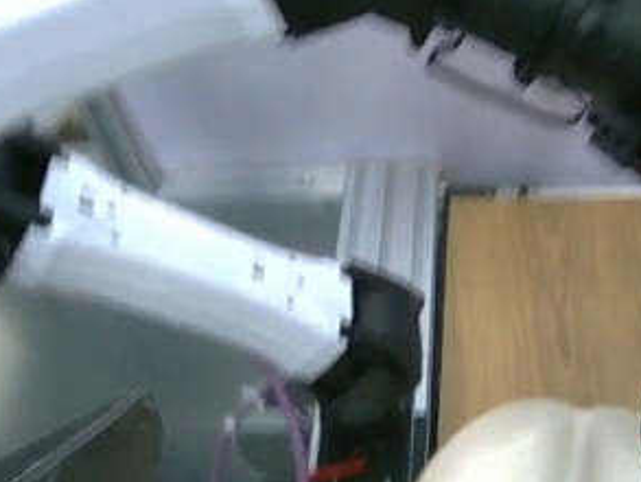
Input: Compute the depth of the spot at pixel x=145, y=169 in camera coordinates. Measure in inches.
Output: roughly 34.2 in
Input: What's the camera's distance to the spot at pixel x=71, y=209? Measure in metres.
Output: roughly 0.472 m
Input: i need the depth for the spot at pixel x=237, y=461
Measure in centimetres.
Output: roughly 66.5 cm
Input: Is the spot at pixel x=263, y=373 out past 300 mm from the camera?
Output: yes
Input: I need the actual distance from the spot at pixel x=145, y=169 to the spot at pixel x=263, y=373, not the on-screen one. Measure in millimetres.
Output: roughly 264 mm
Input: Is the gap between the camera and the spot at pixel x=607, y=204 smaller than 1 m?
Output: yes
